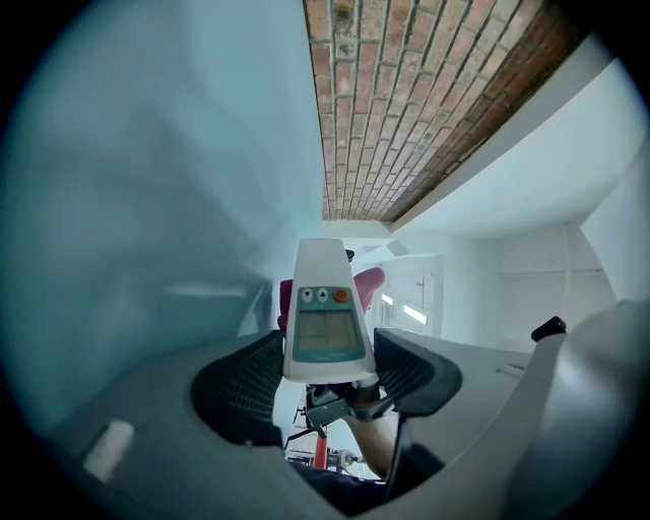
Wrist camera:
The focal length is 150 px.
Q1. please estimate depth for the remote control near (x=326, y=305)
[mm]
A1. 102 mm

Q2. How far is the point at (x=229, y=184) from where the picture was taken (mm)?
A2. 99 mm

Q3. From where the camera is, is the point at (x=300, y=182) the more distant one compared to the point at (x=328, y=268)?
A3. yes

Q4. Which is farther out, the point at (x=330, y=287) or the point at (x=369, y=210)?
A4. the point at (x=369, y=210)

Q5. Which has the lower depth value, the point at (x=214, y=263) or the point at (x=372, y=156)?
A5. the point at (x=214, y=263)

